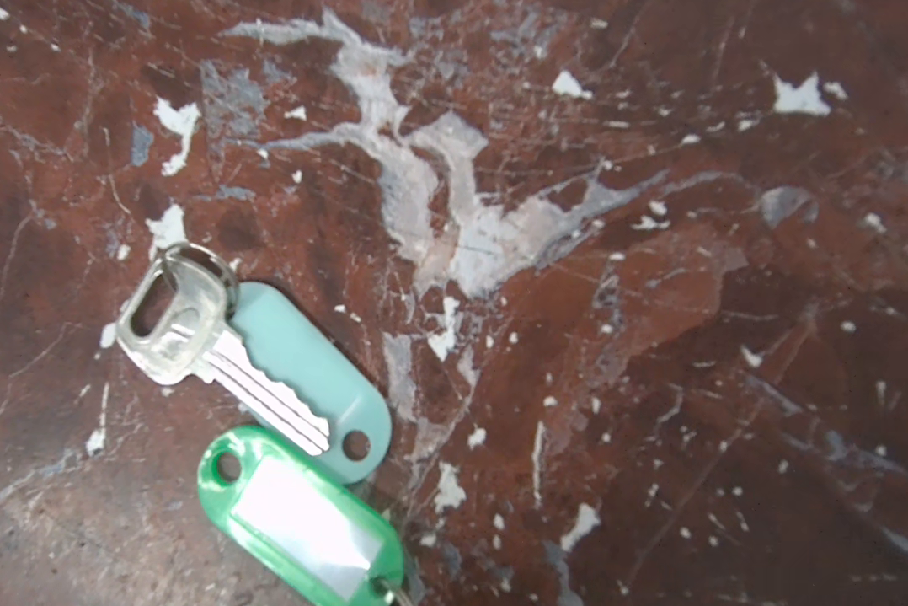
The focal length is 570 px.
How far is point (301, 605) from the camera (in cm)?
12.1
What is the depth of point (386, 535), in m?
0.117
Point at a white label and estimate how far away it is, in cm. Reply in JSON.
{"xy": [305, 532], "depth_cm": 11.7}
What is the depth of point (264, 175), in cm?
12.9
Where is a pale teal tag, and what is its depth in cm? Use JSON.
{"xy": [296, 366], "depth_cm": 12.3}
